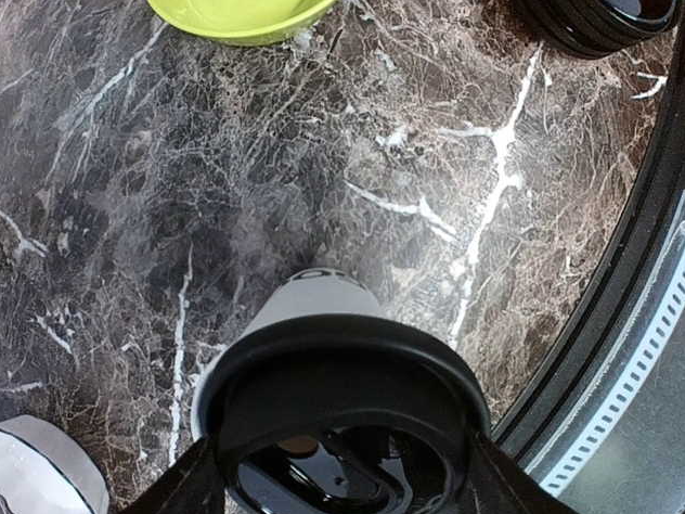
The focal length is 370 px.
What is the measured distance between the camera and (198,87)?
19.1 cm

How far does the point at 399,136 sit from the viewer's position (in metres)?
0.202

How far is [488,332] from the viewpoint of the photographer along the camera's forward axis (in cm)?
22.5

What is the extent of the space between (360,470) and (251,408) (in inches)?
1.27

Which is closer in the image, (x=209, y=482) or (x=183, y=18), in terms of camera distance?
(x=209, y=482)

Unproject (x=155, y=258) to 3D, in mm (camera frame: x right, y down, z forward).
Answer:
(-113, 1, 206)

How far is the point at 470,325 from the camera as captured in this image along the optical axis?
224 millimetres

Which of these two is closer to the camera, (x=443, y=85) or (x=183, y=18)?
(x=183, y=18)

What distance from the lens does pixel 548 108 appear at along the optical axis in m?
0.203

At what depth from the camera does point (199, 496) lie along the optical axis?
0.201ft

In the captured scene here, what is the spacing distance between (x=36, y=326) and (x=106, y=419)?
0.290 feet

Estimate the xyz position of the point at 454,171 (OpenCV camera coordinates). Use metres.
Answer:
(0.066, -0.050, 0.207)

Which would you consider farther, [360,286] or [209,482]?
[360,286]

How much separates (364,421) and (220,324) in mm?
162

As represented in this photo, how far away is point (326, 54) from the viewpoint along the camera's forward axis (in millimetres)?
192

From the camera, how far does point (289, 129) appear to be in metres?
0.199

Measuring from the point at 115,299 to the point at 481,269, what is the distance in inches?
9.19
